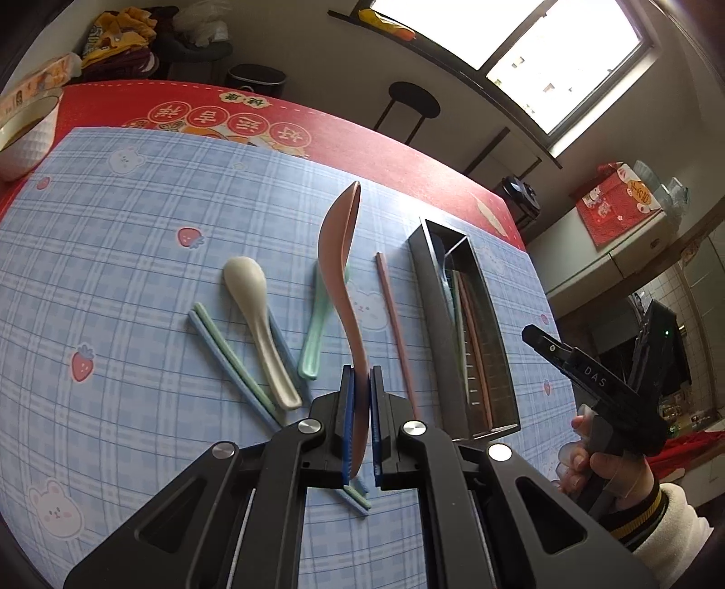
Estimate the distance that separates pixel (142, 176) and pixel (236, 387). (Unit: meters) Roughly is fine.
0.27
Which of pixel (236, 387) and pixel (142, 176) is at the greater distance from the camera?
pixel (142, 176)
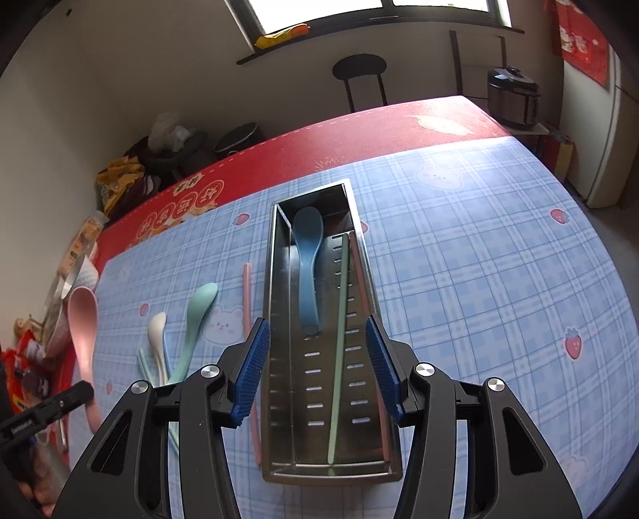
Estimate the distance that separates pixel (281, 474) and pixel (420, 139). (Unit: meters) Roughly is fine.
0.45
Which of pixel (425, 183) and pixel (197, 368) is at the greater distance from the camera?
pixel (425, 183)
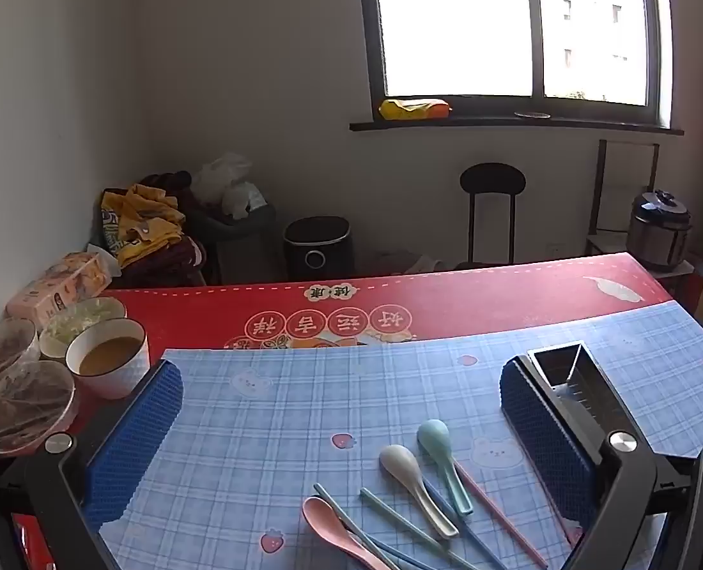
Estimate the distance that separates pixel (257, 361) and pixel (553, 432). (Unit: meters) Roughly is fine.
0.57
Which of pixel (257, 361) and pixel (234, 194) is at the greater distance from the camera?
pixel (234, 194)
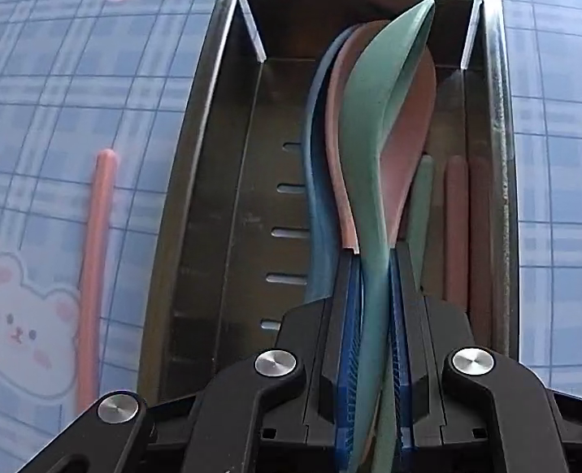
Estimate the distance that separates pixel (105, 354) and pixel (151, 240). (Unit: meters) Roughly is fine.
0.05
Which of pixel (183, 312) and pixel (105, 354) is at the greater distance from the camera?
pixel (105, 354)
